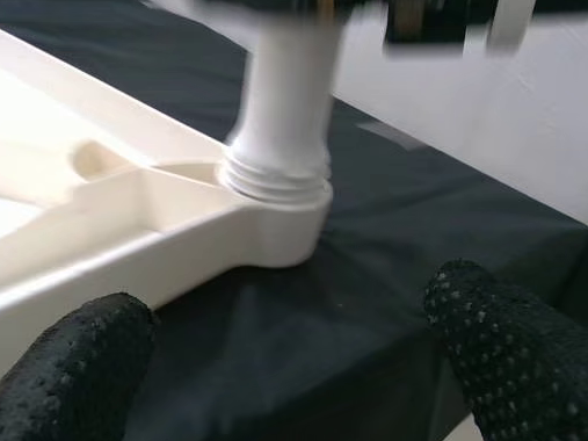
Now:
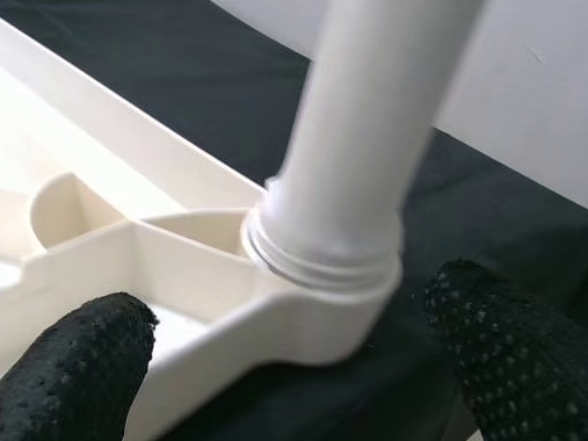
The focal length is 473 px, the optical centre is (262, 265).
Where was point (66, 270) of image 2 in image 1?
[93, 200]
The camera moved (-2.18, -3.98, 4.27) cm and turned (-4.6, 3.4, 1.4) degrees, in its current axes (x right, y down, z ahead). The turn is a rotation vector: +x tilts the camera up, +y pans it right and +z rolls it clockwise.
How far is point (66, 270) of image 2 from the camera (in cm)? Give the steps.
Match in image 1: (93, 200)
Lens distortion: small
With the camera's turn undone = (93, 200) rotated by (4.6, -3.4, -1.4) degrees = (56, 163)
Parallax in y = 163 − 270 = -107 px
Pixels from centre = 163 − 265 = -102 px
Depth = (focal length × move down − pixels from centre × move ahead) ÷ parallax = (473 × (-3.98) − (-102) × 4.27) ÷ (-107) = (-1882.54 − (-435.54)) ÷ (-107) = -1447 ÷ (-107) = 13.5 cm
